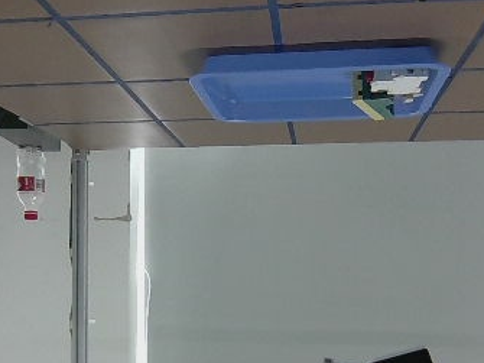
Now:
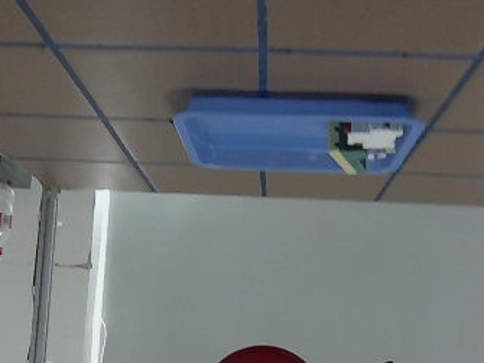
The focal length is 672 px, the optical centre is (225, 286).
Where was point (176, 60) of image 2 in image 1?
[186, 22]
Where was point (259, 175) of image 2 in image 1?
[286, 126]
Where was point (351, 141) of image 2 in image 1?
[375, 88]
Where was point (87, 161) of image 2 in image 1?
[111, 122]
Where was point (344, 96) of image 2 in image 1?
[364, 44]
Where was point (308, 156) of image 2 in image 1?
[333, 105]
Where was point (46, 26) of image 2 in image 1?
[50, 1]
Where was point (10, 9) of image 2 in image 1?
out of view
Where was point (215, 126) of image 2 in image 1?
[235, 82]
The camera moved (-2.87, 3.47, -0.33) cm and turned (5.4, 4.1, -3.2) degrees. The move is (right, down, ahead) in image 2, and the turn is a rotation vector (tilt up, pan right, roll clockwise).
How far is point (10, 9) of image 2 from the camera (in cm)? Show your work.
Same point in image 1: out of view, so can't triangulate
Estimated depth ~ 68.3 cm
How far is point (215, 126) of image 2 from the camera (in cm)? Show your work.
Same point in image 1: (235, 82)
Lens distortion: small
Without the rotation = (235, 82) rotated by (-5.4, -4.1, 3.2) degrees = (197, 149)
Parallax in y = 149 - 126 = 23 px
Pixels from centre = 149 - 286 = -137 px
Depth = (focal length * move down - pixels from centre * move ahead) / parallax = (672 * 3.47 - (-137) * (-0.33)) / 23 = (2331.84 - 45.21) / 23 = 2286.63 / 23 = 99.4 cm
